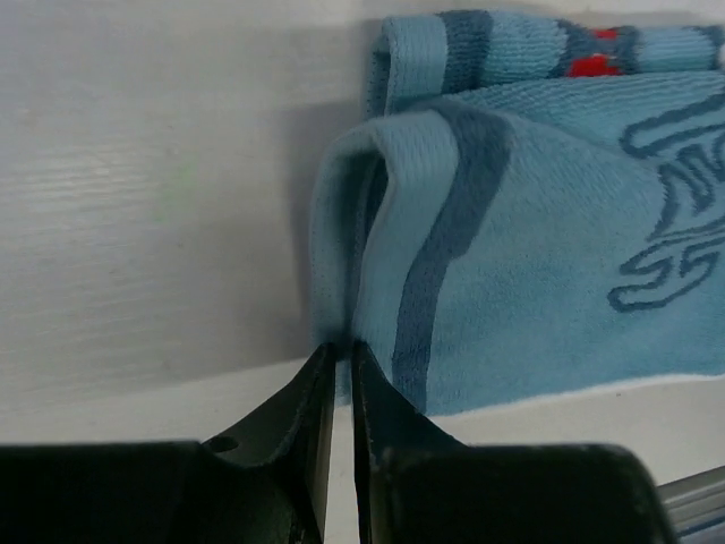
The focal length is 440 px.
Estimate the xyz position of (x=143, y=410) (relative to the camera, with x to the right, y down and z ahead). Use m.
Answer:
(-0.076, 0.045, 0.147)

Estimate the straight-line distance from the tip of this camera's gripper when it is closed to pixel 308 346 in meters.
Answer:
0.013

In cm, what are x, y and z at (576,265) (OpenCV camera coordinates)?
(7.2, -0.3, 15.4)

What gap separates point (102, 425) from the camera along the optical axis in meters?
0.145

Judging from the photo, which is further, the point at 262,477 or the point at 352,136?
the point at 352,136

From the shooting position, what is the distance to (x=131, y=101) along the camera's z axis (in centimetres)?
10.0

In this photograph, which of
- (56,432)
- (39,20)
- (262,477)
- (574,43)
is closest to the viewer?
(262,477)

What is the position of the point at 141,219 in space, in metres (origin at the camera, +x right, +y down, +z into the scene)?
(-0.060, -0.015, 0.114)

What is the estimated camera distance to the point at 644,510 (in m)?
0.032

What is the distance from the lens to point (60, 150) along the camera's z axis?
101 millimetres

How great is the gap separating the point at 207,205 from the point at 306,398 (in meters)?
0.058

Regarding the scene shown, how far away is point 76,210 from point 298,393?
0.237ft

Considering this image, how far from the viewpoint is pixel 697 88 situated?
127 millimetres

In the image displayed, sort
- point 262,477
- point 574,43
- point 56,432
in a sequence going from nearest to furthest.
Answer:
point 262,477
point 574,43
point 56,432

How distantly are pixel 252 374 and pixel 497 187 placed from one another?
100 millimetres

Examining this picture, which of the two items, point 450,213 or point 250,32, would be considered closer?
point 250,32

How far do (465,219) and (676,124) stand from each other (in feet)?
0.235

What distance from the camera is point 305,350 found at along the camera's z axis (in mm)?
152

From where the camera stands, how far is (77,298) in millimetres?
121

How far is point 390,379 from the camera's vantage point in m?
0.156

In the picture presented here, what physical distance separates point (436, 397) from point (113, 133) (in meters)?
0.136

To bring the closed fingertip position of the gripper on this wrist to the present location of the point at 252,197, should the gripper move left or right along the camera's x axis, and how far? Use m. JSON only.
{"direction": "left", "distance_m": 0.024}

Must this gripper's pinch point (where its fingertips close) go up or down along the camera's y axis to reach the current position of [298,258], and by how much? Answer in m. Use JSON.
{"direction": "up", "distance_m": 0.029}

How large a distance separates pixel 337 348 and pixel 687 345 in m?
0.163

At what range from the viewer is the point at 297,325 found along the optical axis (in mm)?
146

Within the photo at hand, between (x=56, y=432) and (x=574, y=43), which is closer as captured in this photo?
(x=574, y=43)

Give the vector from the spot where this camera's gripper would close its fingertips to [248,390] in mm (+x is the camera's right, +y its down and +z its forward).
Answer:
(-34, 16, 6)
